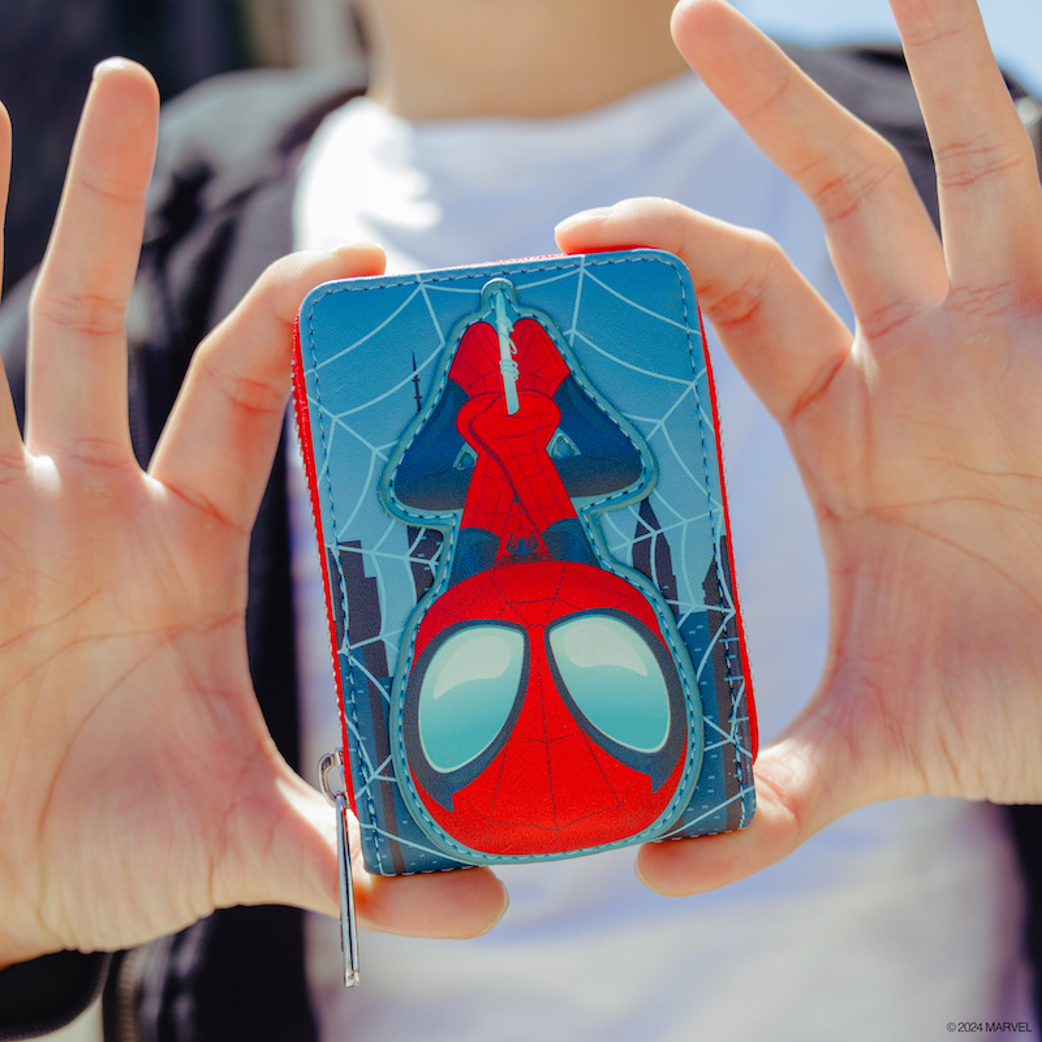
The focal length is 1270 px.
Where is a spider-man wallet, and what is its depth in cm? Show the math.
Pixel: (524, 563)
Endpoints: (492, 266), (555, 855)
Span in pixels = sqrt((555 - 492)^2 + (855 - 266)^2) = 592 px
Real span: about 10.9 cm
Distance from the camera = focal length * real span / span in pixels = 1270 * 10.9 / 592 = 23.4 cm
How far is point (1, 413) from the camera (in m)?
0.246
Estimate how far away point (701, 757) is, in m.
0.232
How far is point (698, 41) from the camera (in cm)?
25.0
